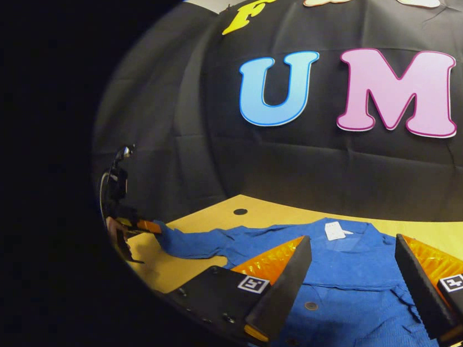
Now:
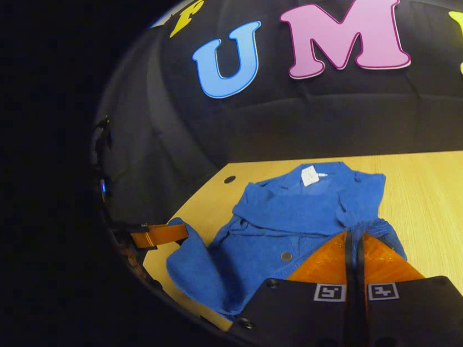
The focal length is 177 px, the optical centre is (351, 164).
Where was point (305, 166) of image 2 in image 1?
[330, 221]
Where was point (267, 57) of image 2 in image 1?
[317, 96]
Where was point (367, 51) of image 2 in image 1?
[419, 115]
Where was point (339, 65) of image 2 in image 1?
[390, 125]
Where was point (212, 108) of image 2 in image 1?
[242, 131]
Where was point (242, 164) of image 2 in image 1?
[256, 200]
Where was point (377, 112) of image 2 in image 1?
[414, 177]
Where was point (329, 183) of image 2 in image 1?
[356, 242]
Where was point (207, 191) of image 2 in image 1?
[210, 214]
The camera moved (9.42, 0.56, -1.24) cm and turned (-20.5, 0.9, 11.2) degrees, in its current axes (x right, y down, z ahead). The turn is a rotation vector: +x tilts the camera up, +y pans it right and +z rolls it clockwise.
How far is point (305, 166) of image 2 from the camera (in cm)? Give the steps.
Match in image 1: (330, 221)
Lens distortion: too large to triangulate
Depth by eye ≈ 55.8 cm
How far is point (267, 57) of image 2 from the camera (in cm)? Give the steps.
Match in image 1: (317, 96)
Lens distortion: too large to triangulate
Depth by eye ≈ 41.6 cm
